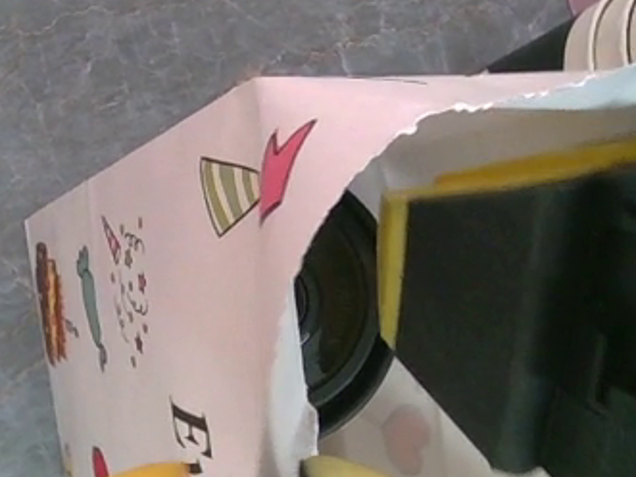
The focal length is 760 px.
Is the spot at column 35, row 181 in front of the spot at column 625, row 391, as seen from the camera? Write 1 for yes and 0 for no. 0
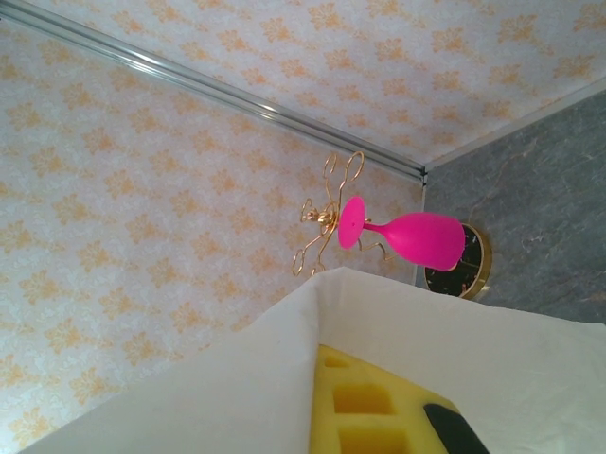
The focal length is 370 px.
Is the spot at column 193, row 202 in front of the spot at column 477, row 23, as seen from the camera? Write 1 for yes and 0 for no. 0
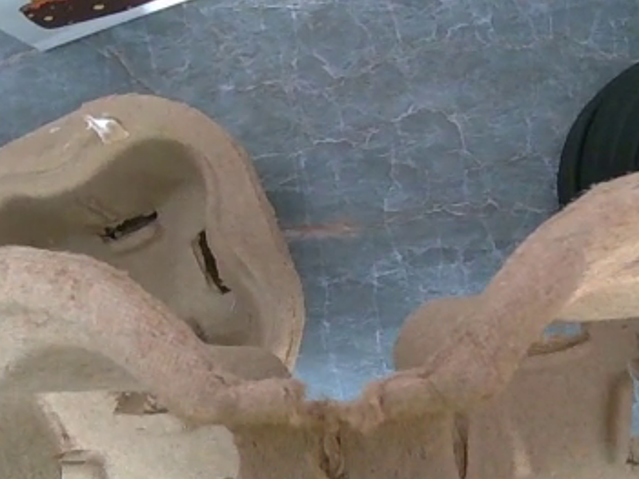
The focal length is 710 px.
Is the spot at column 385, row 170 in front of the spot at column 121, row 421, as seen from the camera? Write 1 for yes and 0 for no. 0
